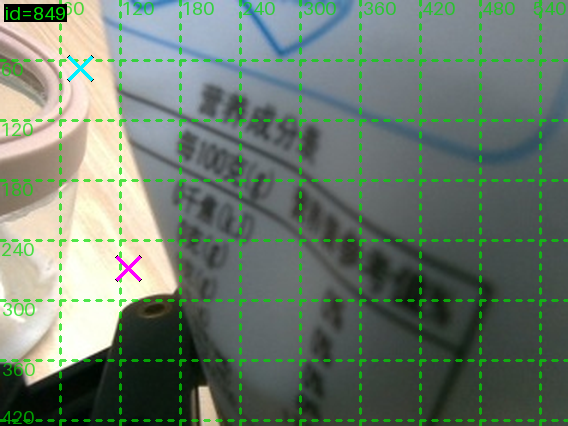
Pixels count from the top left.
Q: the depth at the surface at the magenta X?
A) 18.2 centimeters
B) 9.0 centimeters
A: A
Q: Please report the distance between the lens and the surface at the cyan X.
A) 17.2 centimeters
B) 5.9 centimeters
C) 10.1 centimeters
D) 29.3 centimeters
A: D
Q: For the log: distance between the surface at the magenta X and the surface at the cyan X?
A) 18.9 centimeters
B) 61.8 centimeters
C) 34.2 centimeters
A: A
